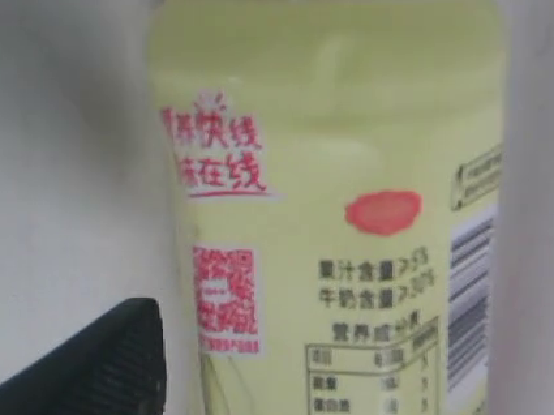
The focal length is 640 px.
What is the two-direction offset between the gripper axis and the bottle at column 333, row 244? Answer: About 0.5 centimetres to the left and 2.7 centimetres up.
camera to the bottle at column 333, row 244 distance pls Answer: Somewhere near 9.7 centimetres.
